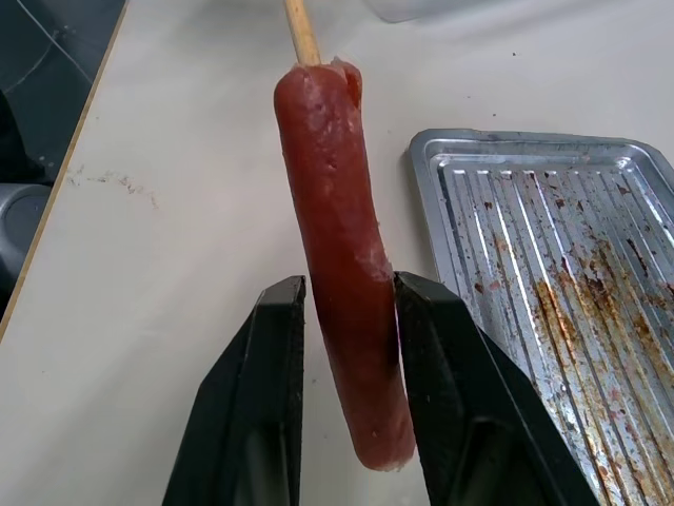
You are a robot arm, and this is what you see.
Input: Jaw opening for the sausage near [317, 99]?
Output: Around 1.7 cm.
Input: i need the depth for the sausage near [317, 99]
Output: Around 7.8 cm.
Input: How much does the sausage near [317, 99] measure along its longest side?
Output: Around 9.2 cm.
